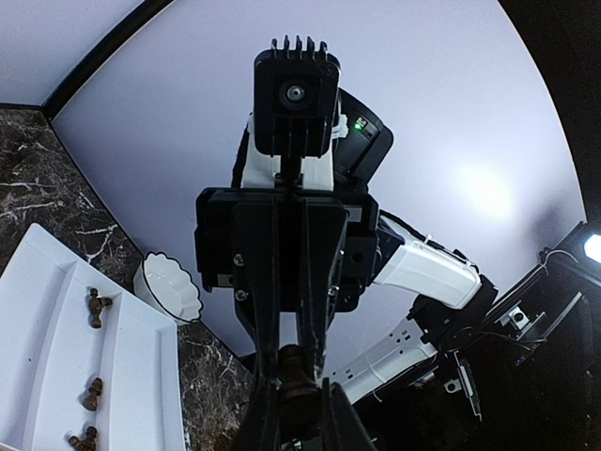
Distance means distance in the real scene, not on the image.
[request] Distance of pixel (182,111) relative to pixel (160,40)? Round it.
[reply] 16 cm.
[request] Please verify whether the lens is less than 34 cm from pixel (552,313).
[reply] No.
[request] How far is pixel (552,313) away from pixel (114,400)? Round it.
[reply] 88 cm.
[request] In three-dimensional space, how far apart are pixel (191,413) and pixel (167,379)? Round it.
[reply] 7 cm.
